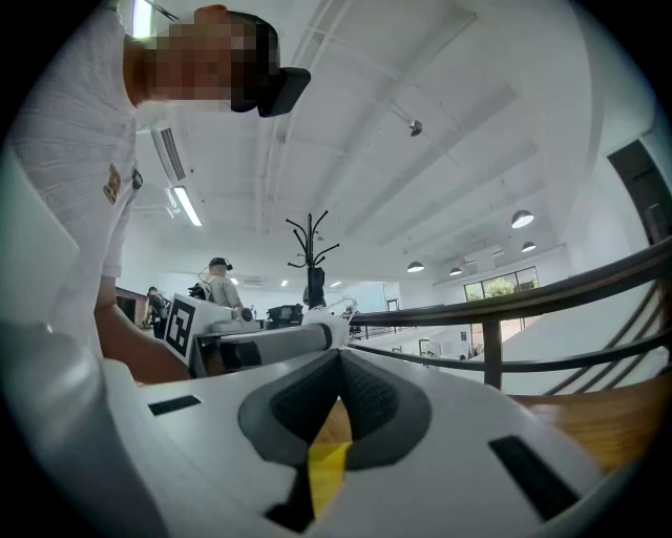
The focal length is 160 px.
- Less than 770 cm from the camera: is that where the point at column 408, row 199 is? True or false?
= true
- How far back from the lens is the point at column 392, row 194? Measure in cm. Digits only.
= 429
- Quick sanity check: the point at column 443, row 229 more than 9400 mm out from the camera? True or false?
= false
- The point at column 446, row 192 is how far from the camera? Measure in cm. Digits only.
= 420
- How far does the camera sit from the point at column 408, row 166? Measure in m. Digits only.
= 3.49
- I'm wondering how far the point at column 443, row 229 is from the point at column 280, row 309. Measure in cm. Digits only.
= 702
